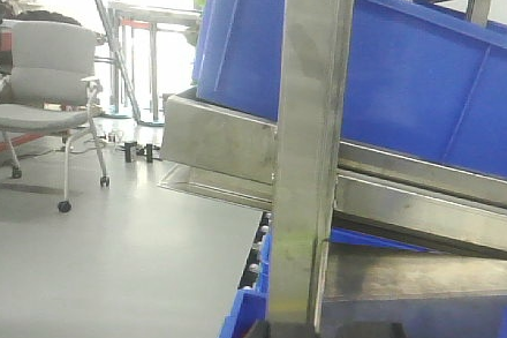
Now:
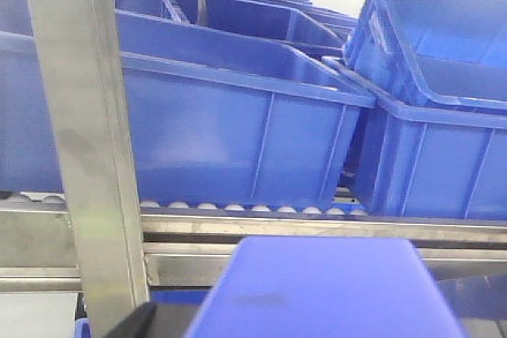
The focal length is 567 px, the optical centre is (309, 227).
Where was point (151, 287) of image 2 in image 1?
[335, 212]
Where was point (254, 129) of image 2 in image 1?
[461, 85]
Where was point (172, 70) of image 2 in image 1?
[394, 7]
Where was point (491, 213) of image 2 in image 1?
out of view
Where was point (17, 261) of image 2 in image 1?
[220, 165]
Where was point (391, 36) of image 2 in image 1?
out of view
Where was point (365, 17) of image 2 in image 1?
out of view
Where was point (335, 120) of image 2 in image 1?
out of view
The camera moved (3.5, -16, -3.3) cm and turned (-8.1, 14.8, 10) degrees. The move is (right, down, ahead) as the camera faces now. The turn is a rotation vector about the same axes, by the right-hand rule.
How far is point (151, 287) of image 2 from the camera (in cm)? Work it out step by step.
Same point in image 1: (335, 212)
Lens distortion: small
Corrected for the turn = (335, 212) rotated by (8.1, -14.8, -10) degrees = (176, 138)
Disparity in y = 138 - 287 = -149 px
Pixels from centre = 138 - 227 = -89 px
Depth = (focal length * move down - pixels from centre * move ahead) / disparity = (567 * (-16) - (-89) * (-3.3)) / (-149) = (-9072 - 293.7) / (-149) = -9365.7 / (-149) = 62.9 cm
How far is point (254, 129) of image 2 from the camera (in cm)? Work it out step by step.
Same point in image 1: (461, 85)
Lens distortion: small
Corrected for the turn = (461, 85) rotated by (8.1, -14.8, -10) degrees = (281, -11)
Disparity in y = -11 - 129 = -140 px
Pixels from centre = -11 - 227 = -238 px
Depth = (focal length * move down - pixels from centre * move ahead) / disparity = (567 * (-16) - (-238) * (-3.3)) / (-140) = (-9072 - 785.4) / (-140) = -9857.4 / (-140) = 70.4 cm
